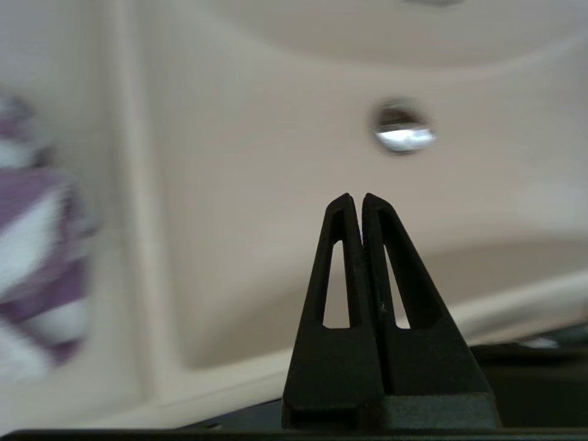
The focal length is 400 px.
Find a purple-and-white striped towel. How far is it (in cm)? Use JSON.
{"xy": [10, 222], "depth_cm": 20.1}
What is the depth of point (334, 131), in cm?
42.4
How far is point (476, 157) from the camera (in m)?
0.492
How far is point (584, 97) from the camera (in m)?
0.560
